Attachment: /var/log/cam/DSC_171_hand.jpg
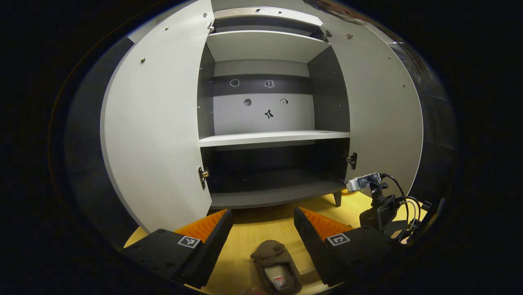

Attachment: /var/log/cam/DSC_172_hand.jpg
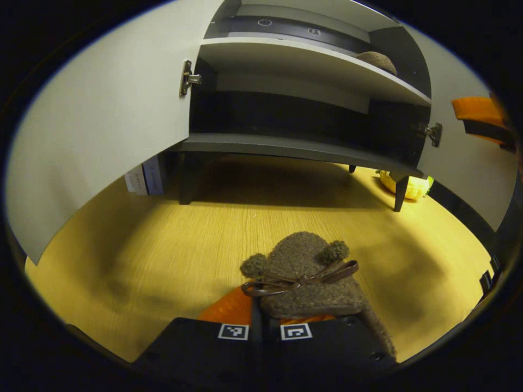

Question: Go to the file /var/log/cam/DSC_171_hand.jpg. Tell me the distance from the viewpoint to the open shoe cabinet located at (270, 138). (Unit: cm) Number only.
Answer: 32.3

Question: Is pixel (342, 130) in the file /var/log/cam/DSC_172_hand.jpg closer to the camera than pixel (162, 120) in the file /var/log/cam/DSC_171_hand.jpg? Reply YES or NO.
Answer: NO

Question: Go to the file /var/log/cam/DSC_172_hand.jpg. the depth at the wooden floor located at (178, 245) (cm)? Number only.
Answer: 19.9

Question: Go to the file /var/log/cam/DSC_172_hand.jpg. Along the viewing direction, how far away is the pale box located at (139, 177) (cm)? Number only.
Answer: 27.7

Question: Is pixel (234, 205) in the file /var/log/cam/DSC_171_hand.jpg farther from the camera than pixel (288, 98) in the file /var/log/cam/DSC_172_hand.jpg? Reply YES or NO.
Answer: NO

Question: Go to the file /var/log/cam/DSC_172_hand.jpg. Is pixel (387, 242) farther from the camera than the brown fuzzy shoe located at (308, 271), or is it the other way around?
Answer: pixel (387, 242)

